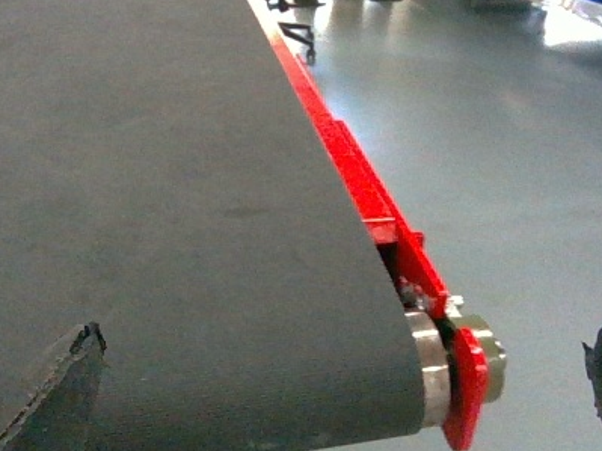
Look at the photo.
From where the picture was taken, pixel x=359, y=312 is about 44.8 cm away.
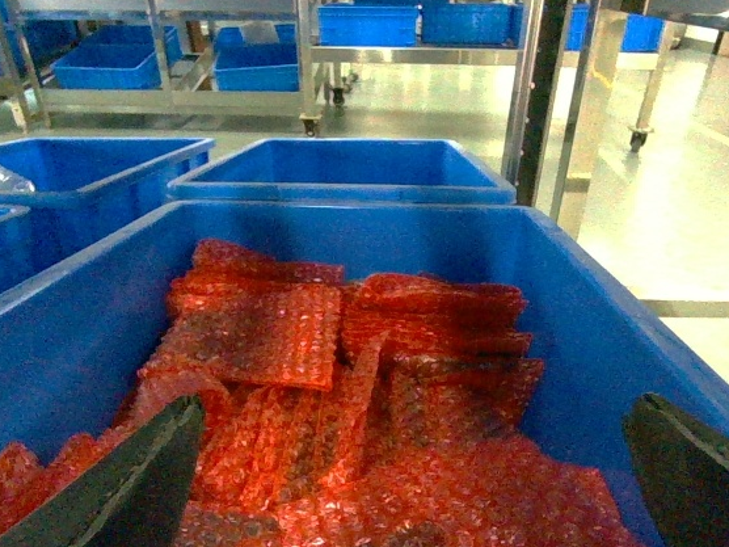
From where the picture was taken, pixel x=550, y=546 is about 20.9 cm away.
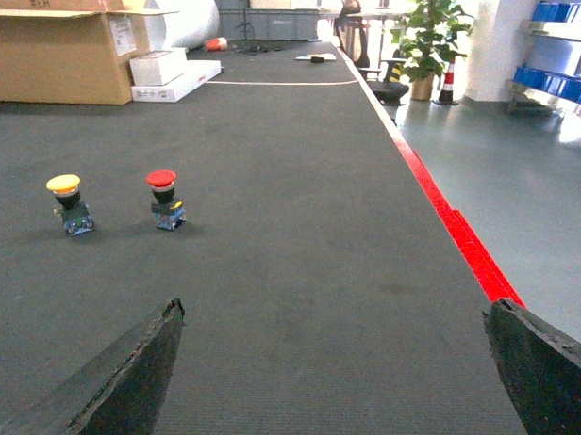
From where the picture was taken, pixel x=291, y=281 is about 44.6 cm away.
